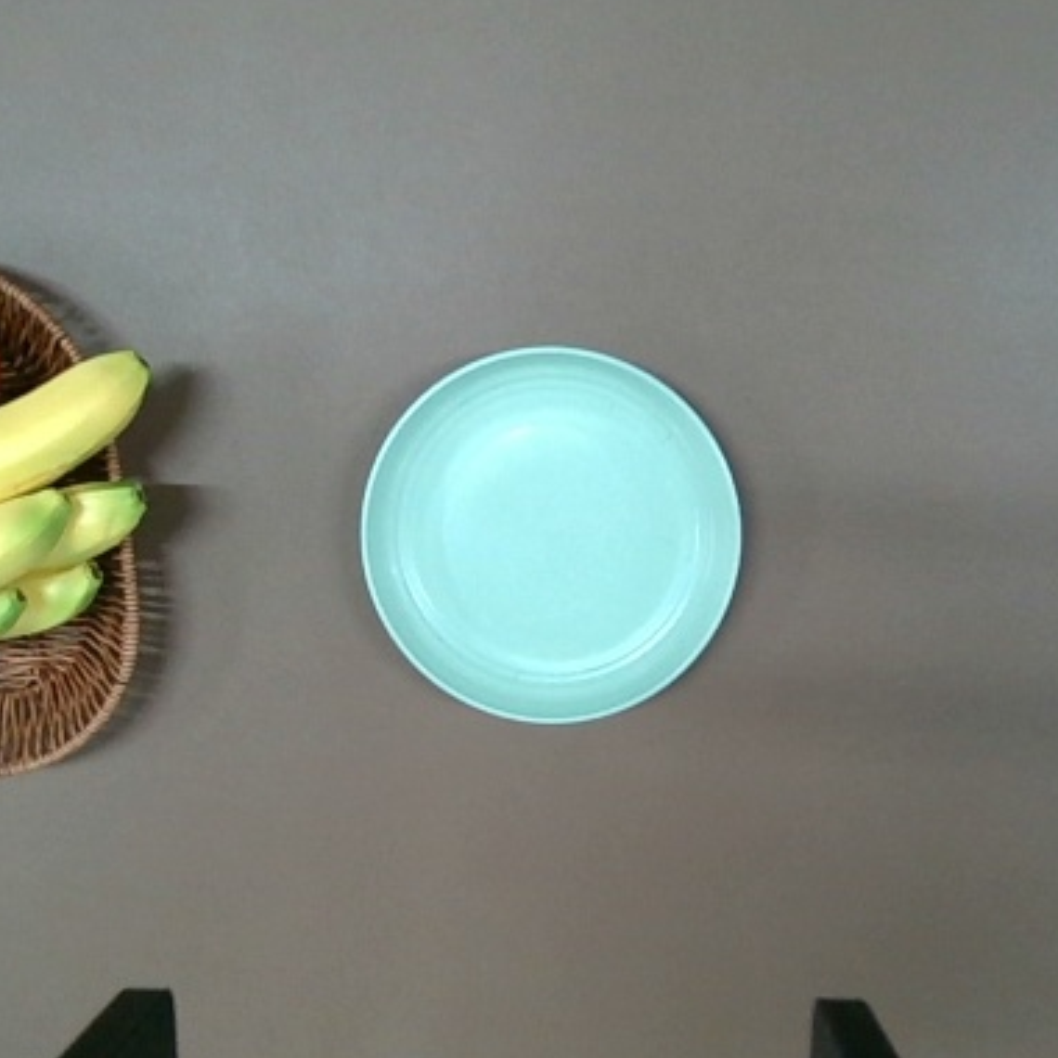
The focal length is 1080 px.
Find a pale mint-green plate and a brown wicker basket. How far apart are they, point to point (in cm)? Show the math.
Pale mint-green plate: at (549, 508), depth ~ 58.3 cm
Brown wicker basket: at (6, 708), depth ~ 61.3 cm
Offset in the image plane ~ 32.9 cm
Depth offset = 61.3 - 58.3 = 3.0 cm
Total distance = sqrt(offset in the image plane**2 + depth offset**2) = sqrt(32.9**2 + 3.0**2) = 33.0 cm
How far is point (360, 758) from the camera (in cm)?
62.7
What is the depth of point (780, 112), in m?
0.531
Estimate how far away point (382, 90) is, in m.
0.534
